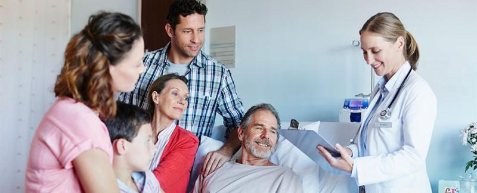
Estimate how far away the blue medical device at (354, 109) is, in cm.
312.5
